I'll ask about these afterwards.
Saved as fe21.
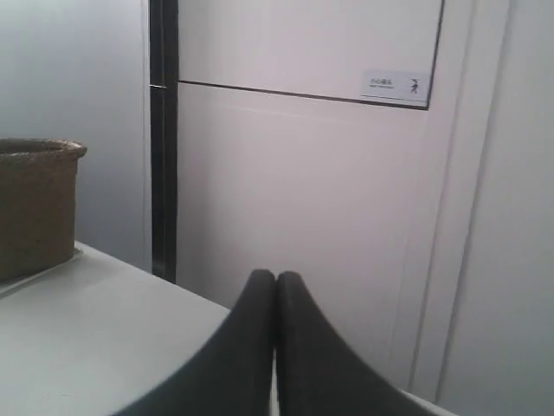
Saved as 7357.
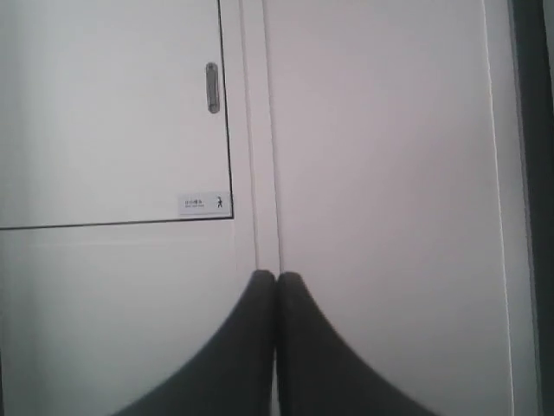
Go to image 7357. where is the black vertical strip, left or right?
right

